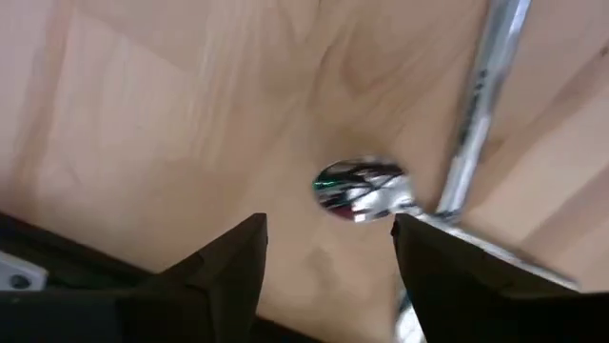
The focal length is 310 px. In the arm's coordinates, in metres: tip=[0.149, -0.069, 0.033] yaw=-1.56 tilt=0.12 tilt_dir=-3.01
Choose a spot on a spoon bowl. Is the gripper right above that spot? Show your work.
Spoon bowl: at (361, 189)
Where the gripper would land: (327, 173)
Error right in the image ~ 0.016 m
Error up in the image ~ -0.006 m
Image right, in the arm's axes = (cos(yaw), sin(yaw)) = (cos(-1.56), sin(-1.56)) = (0.011, -1.000)
Image up, in the arm's axes = (-sin(yaw), cos(yaw)) = (1.000, 0.011)
Move = error right * image right + error up * image up = 0.016 * (0.011, -1.000) + (-0.006) * (1.000, 0.011) = (-0.006, -0.016) m
Target = tip + move = (0.149, -0.069) + (-0.006, -0.016) = (0.143, -0.085) m
Length of the move = sqrt((-0.006)**2 + (-0.016)**2) = 0.017 m
Lined up (within 0.02 m)? 0.017 < 0.02, so yes
